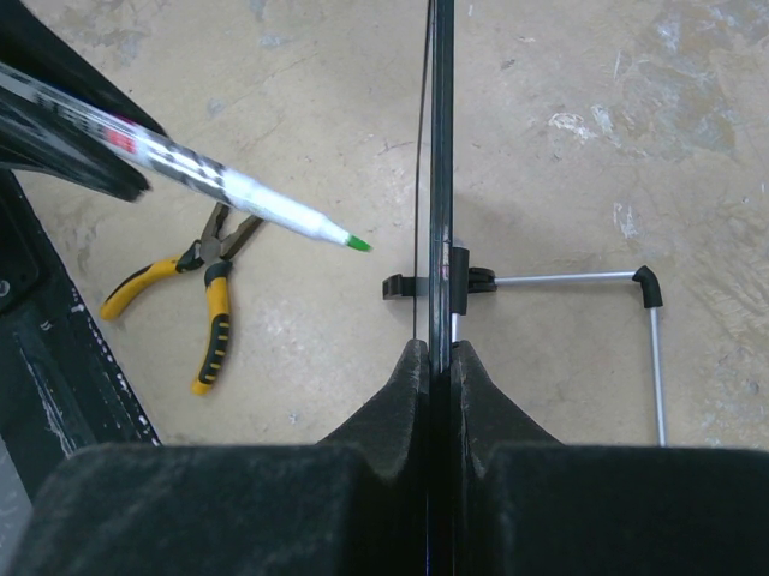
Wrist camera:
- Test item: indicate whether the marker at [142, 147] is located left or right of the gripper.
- Left
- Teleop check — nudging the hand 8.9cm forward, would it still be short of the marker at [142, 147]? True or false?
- False
